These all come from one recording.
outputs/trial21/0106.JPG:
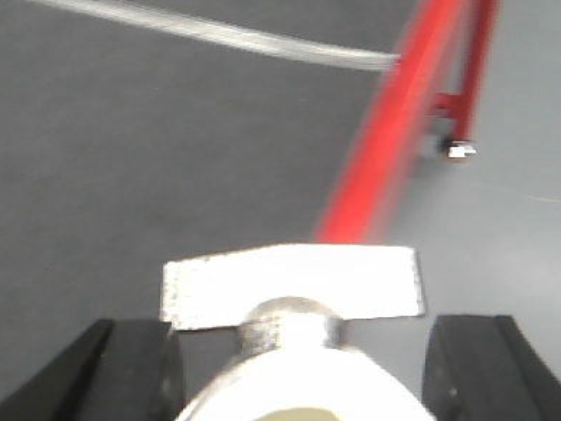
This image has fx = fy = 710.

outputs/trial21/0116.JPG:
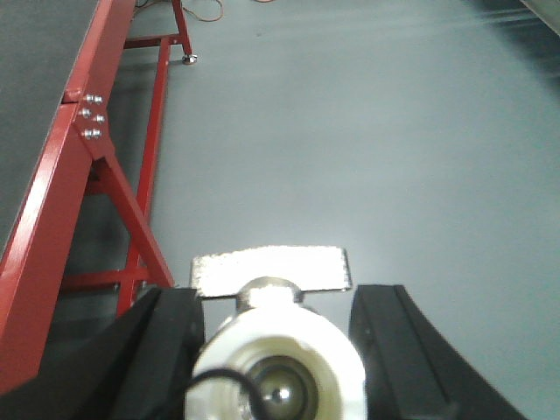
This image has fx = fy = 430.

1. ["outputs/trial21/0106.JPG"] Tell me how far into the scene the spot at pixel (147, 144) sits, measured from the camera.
The depth is 628mm.
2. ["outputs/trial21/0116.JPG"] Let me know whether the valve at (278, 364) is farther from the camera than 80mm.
Yes.
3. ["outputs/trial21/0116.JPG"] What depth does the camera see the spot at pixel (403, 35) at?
That's 2208mm.
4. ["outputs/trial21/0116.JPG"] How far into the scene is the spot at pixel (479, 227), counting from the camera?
Depth: 1429mm.
